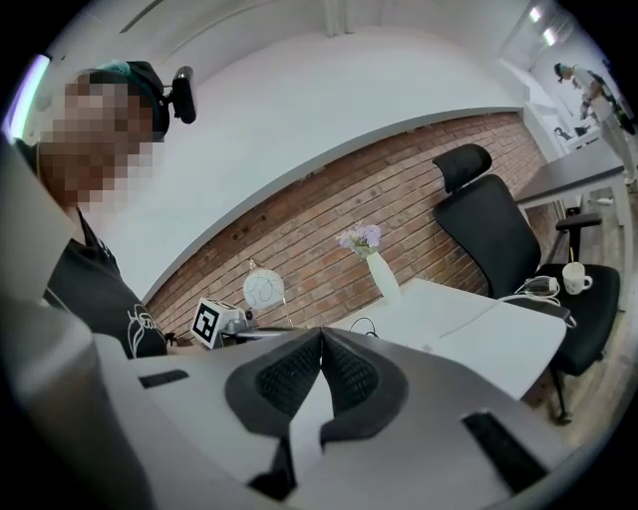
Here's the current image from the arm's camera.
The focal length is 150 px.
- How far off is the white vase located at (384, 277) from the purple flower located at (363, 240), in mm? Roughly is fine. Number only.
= 158
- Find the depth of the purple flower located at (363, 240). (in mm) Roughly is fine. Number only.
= 521
